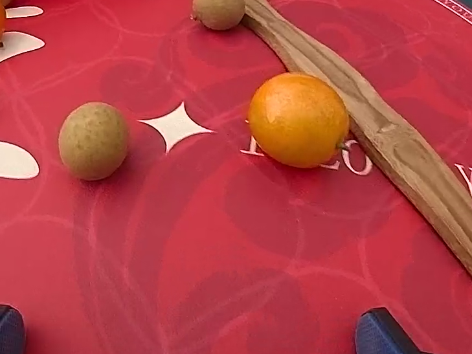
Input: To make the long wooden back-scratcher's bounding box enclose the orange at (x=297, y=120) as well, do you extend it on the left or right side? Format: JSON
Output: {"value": "left"}
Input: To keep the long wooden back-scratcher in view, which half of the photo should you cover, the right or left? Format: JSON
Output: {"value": "left"}
